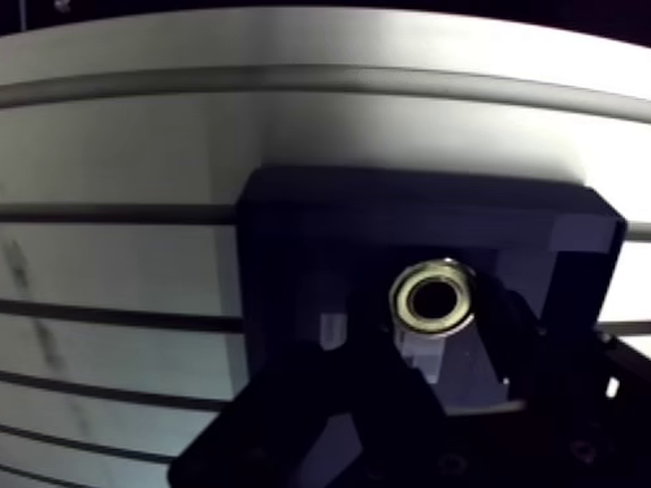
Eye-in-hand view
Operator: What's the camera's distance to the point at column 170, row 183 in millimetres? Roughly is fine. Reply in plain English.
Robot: Maybe 174 mm.
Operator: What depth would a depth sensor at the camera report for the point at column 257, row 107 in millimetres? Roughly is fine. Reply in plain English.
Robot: 161 mm from the camera.
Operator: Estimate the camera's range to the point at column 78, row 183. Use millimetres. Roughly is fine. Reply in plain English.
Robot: Looks like 175 mm.
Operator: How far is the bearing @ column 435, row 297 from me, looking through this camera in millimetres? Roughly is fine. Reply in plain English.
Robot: That's 178 mm.
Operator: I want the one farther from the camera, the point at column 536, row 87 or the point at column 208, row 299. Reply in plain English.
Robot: The point at column 208, row 299 is more distant.
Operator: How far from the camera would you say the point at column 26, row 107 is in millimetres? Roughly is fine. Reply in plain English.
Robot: Roughly 161 mm from the viewpoint.
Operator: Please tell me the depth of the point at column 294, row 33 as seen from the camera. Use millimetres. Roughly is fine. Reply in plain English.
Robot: Maybe 149 mm.
